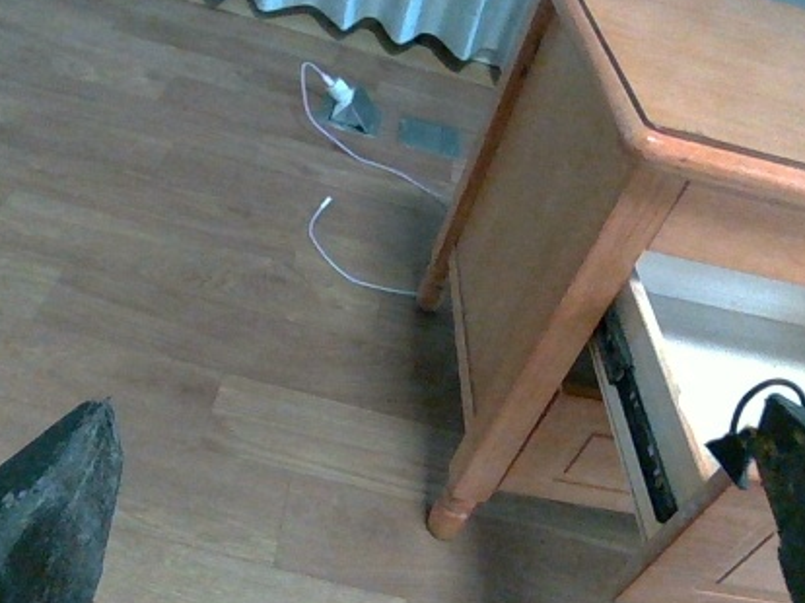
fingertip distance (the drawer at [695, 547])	42cm
